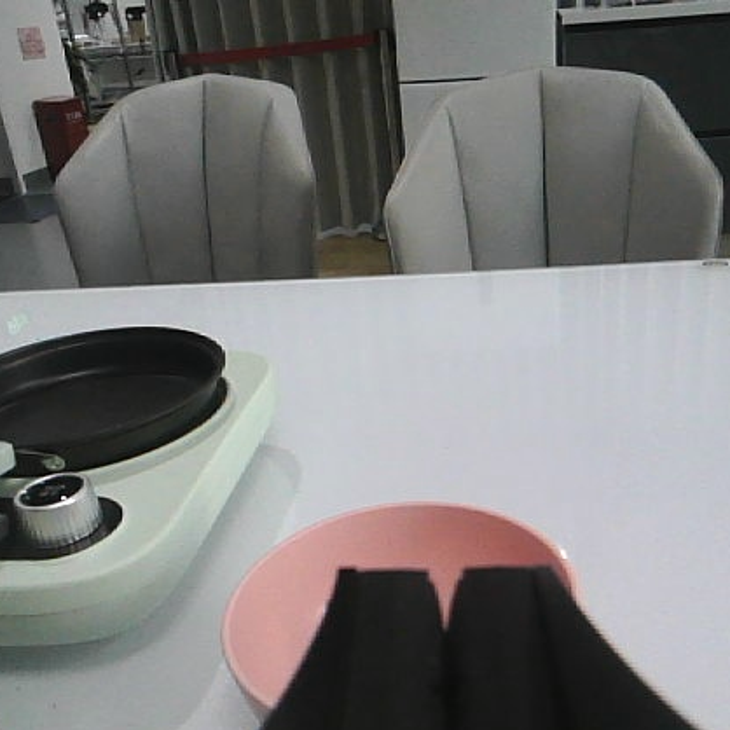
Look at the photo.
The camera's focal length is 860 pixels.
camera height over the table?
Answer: The camera is 26.8 cm above the table.
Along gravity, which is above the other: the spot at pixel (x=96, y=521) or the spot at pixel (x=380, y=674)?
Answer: Of the spot at pixel (x=96, y=521) and the spot at pixel (x=380, y=674), the spot at pixel (x=380, y=674) is higher.
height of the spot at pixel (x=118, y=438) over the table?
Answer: Measured up from the table, the spot at pixel (x=118, y=438) is at 7.2 cm.
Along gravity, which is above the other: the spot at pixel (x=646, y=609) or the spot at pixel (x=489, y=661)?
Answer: Of the spot at pixel (x=646, y=609) and the spot at pixel (x=489, y=661), the spot at pixel (x=489, y=661) is higher.
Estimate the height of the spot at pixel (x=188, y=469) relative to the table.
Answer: Measured up from the table, the spot at pixel (x=188, y=469) is at 6.0 cm.
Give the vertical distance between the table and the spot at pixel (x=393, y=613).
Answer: Measured up from the table, the spot at pixel (x=393, y=613) is at 20.2 cm.
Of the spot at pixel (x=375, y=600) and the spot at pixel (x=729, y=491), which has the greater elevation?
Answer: The one that's higher is the spot at pixel (x=375, y=600).
